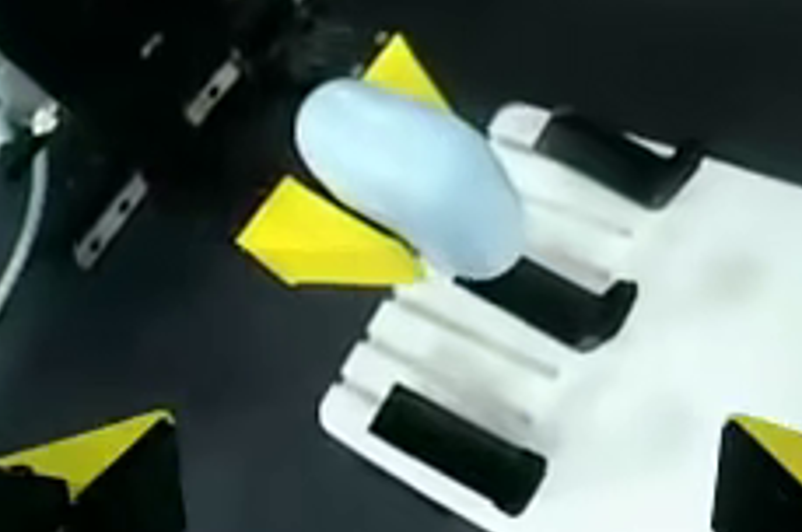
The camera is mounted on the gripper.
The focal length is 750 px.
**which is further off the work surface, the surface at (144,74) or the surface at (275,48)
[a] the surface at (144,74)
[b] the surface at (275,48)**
a

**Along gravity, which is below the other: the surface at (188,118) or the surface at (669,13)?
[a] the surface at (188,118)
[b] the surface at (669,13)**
b

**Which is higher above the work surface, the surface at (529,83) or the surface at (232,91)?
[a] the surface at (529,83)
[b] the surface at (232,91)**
b

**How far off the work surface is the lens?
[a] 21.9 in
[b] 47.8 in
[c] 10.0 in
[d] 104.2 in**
c

